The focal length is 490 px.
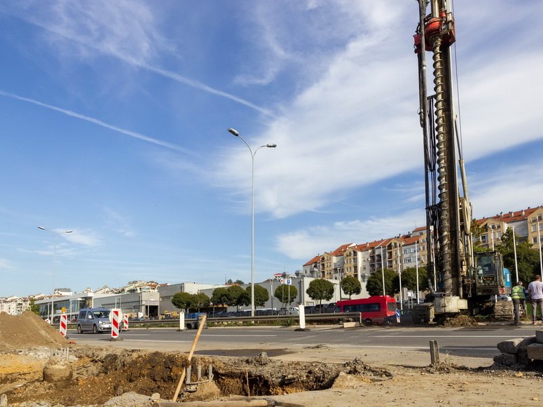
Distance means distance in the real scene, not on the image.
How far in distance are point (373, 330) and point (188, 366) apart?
13.8 m

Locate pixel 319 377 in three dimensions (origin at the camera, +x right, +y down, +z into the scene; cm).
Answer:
(79, 286, 813)

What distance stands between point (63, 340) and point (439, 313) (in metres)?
15.2

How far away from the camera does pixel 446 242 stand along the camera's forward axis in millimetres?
21221

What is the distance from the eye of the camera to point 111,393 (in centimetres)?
947

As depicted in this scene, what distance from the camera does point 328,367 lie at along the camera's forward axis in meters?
8.87

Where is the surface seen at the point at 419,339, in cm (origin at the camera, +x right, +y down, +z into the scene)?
(431, 397, 1450)

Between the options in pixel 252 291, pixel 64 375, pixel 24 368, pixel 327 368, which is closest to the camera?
pixel 327 368

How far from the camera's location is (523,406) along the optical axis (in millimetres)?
5319

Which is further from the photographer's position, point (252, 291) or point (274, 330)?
point (252, 291)

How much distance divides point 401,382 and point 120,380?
19.6 feet

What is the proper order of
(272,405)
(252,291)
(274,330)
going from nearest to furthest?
1. (272,405)
2. (274,330)
3. (252,291)

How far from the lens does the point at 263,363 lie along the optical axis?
32.6ft

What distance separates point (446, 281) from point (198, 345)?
424 inches

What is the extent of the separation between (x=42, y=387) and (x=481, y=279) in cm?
1708

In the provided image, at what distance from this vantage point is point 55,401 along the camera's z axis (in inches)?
341

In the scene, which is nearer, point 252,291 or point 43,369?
point 43,369

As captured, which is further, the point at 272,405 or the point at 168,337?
the point at 168,337

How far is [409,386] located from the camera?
6.77 metres

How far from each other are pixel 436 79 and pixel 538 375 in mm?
17364

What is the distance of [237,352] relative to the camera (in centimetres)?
1371

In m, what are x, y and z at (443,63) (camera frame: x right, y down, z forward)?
(7.72, -6.30, 22.39)

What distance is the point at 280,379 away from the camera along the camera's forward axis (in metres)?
8.46
